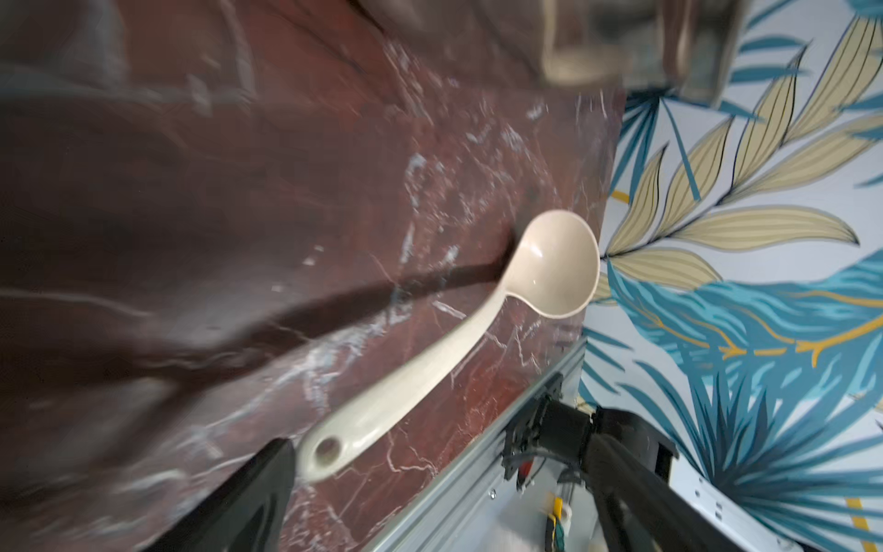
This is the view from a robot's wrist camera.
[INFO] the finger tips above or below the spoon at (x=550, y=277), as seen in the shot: Below.
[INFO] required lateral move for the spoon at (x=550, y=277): Right.
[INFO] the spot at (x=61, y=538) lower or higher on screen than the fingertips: Lower.
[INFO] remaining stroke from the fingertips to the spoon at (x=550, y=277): 198 mm.
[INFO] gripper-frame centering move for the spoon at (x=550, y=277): Right 103 mm, then down 46 mm.
